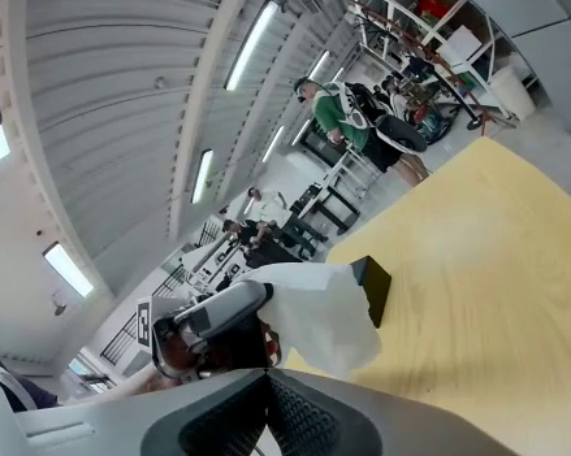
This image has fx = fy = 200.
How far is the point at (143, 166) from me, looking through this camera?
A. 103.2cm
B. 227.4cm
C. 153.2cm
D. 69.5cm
B
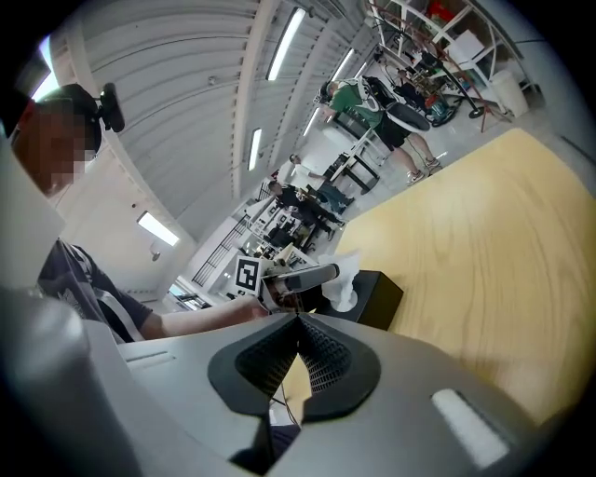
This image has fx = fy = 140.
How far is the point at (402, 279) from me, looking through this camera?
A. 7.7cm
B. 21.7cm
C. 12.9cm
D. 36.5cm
B
